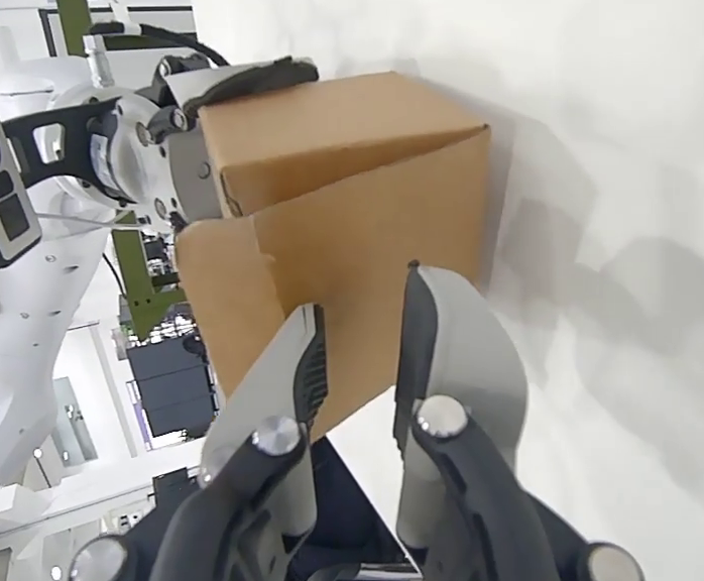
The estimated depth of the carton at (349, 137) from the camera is 5.6 in.
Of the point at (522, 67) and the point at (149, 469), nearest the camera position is the point at (522, 67).
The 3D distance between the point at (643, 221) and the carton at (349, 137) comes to 3.4 in.
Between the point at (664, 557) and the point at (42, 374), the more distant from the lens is the point at (42, 374).
